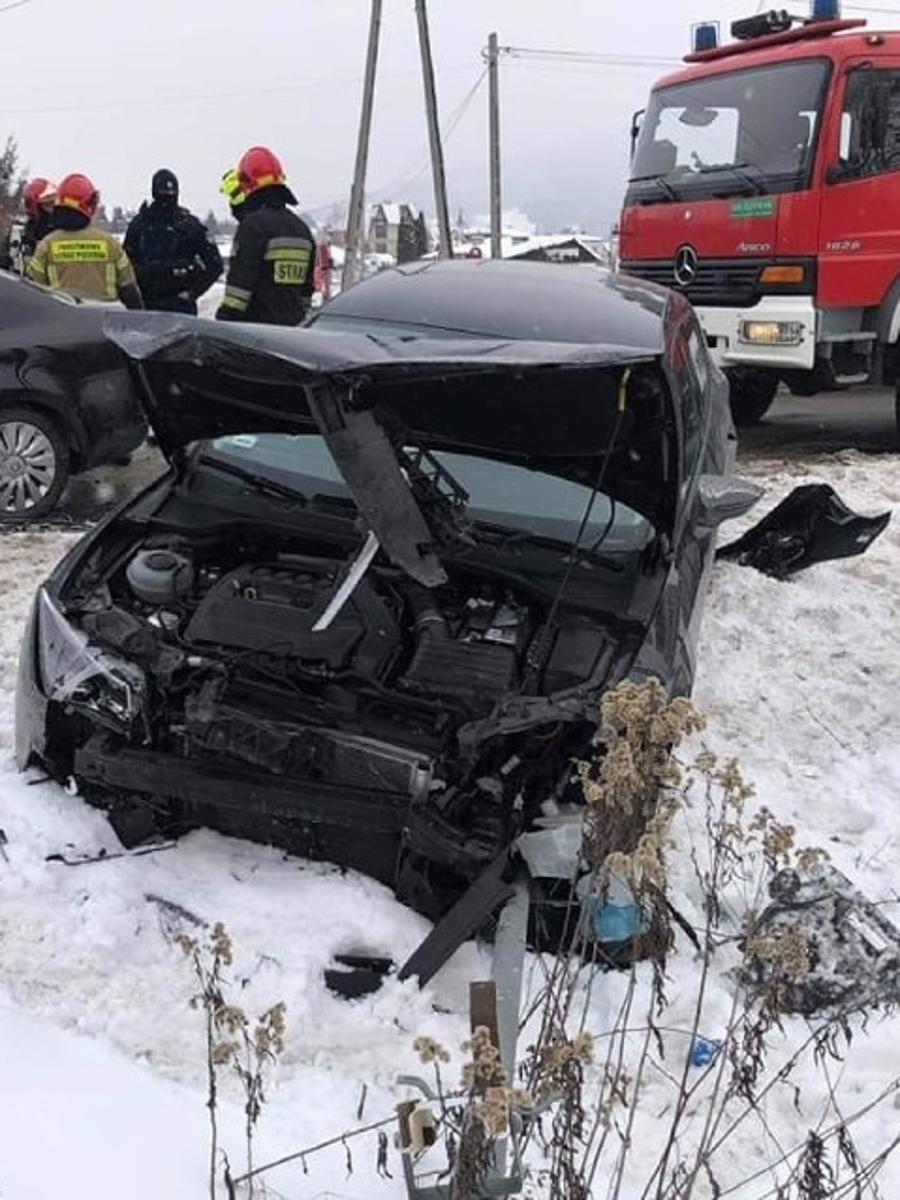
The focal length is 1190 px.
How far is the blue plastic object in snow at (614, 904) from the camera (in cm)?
304.1
